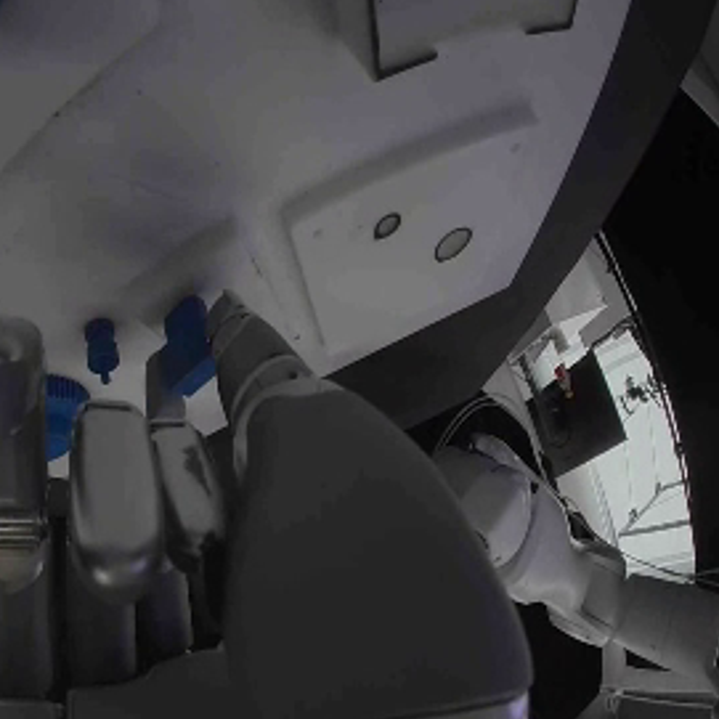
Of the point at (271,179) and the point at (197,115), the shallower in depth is the point at (197,115).
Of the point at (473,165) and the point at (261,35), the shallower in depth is the point at (261,35).
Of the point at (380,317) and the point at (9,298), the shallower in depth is the point at (9,298).
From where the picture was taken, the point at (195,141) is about 9.3 cm away.
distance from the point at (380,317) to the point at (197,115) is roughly 15.9 cm
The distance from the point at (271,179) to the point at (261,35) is 4.3 cm.
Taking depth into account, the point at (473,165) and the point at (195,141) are 11.1 cm apart.
